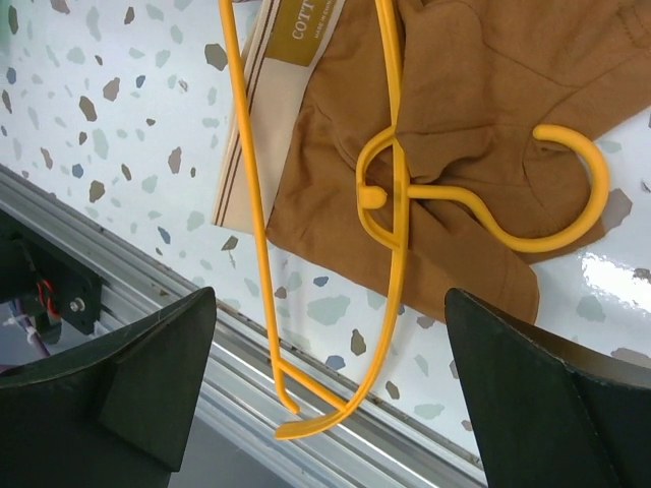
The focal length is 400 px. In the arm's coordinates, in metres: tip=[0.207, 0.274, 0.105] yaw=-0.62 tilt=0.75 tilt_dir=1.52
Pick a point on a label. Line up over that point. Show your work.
Label: pixel (301, 19)
Spot straight below the gripper: (391, 252)
Error right in the picture ≈ -0.042 m
Error up in the picture ≈ 0.111 m
Picture right, in the arm's axes = (cos(yaw), sin(yaw)) = (cos(-0.62), sin(-0.62)) = (0.814, -0.581)
Picture up, in the arm's axes = (-sin(yaw), cos(yaw)) = (0.581, 0.814)
Move = error right × picture right + error up × picture up = -0.042 × (0.814, -0.581) + 0.111 × (0.581, 0.814) = (0.030, 0.115) m
Goal = tip + move = (0.207, 0.274) + (0.030, 0.115) = (0.237, 0.389) m
Distance to move = √(0.030² + 0.115²) = 0.119 m
Lined up before the move (within 0.02 m)? 0.119 ≥ 0.02, so no
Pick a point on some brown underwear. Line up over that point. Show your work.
Brown underwear: pixel (500, 68)
Spot straight below the gripper: (391, 252)
Error right in the picture ≈ 0.045 m
Error up in the picture ≈ 0.087 m
Picture right, in the arm's axes = (cos(yaw), sin(yaw)) = (cos(-0.62), sin(-0.62)) = (0.814, -0.581)
Picture up, in the arm's axes = (-sin(yaw), cos(yaw)) = (0.581, 0.814)
Move = error right × picture right + error up × picture up = 0.045 × (0.814, -0.581) + 0.087 × (0.581, 0.814) = (0.087, 0.045) m
Goal = tip + move = (0.207, 0.274) + (0.087, 0.045) = (0.294, 0.319) m
Distance to move = √(0.087² + 0.045²) = 0.098 m
Lined up before the move (within 0.02 m)? 0.098 ≥ 0.02, so no
